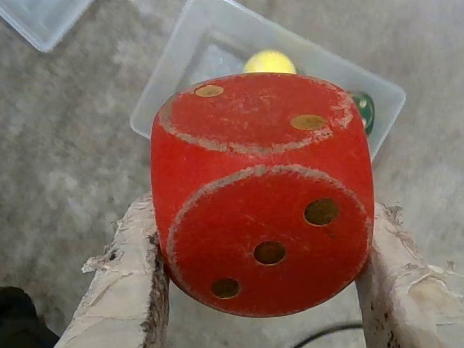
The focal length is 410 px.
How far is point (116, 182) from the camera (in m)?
0.550
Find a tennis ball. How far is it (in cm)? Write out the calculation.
Pixel: (268, 61)
Opposite edges: (247, 61), (292, 61)
Apparent span = 292 - 247 = 45 px
Actual span ≈ 5.3 cm
Distance = focal length · actual span / apparent span = 410 · 5.3 / 45 = 48.3 cm
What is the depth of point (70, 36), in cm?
53.7
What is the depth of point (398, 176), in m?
0.529
